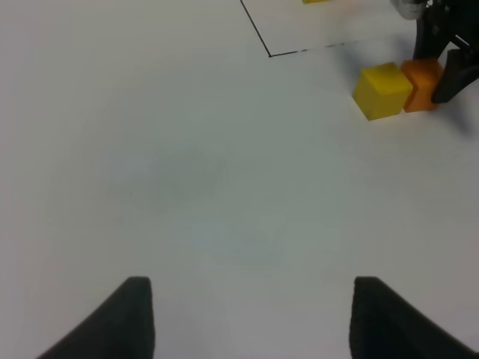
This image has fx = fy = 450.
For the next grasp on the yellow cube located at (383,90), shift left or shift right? Measured against the claw, the yellow cube located at (383,90) lies right.
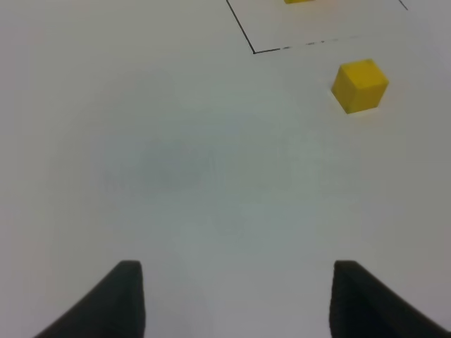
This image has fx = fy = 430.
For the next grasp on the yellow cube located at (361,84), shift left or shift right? Measured against the claw, the yellow cube located at (361,84) lies right.
